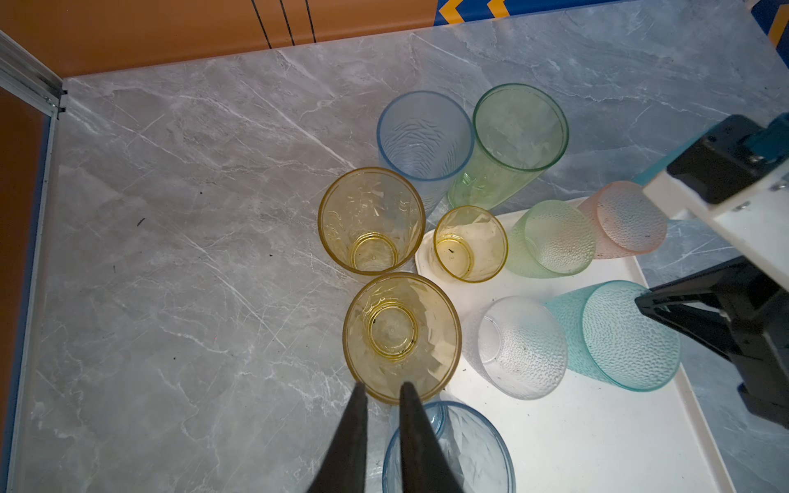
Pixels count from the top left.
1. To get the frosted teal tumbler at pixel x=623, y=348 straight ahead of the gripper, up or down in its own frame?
Shift down.
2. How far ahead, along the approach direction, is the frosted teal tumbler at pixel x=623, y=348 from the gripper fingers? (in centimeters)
9.5 centimeters in the pointing direction.
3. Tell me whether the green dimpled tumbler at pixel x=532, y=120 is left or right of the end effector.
That's right.
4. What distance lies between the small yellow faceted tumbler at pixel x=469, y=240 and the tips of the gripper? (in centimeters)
Looks like 27.1 centimeters.
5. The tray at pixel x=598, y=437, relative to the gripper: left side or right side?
Looks like right.
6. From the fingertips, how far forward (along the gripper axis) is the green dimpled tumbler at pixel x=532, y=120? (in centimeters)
21.7 centimeters more.
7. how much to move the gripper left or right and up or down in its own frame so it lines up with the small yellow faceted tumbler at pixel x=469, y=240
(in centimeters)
Go 10.8 centimeters right and 6.3 centimeters down.
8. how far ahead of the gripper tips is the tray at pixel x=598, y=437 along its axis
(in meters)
0.116 meters in the pointing direction.
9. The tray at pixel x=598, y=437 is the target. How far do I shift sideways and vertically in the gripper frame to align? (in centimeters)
Move 23.6 centimeters right and 22.6 centimeters down.
